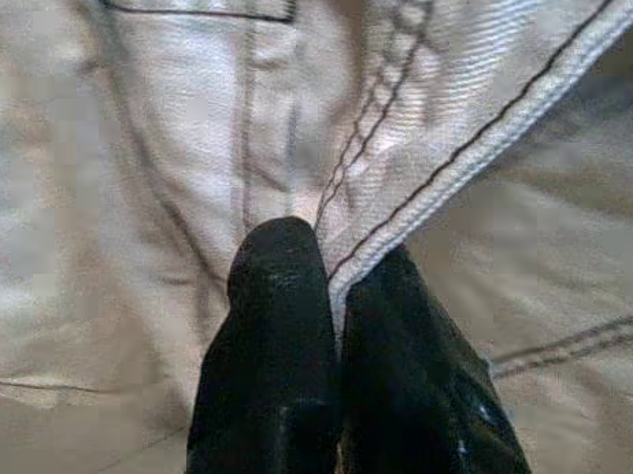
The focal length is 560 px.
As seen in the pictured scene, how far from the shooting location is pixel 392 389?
63mm

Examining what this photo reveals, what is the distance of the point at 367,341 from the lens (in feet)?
0.227

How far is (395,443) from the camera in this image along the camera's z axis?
6.4cm

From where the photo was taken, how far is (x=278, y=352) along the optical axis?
6.4cm

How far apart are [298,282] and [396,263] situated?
0.045 ft

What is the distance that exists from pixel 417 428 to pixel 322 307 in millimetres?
18

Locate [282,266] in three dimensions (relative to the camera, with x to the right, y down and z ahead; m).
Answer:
(-0.005, 0.004, 0.074)

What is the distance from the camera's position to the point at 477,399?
0.202 ft

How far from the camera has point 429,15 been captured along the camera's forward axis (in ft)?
0.263

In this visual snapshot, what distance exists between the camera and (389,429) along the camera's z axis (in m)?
0.064

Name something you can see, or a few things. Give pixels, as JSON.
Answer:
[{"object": "fabric", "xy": [411, 170]}]

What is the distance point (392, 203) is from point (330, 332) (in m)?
0.020

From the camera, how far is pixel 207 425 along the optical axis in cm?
6.1

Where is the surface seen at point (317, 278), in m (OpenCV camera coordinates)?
(0.000, 0.005, 0.074)
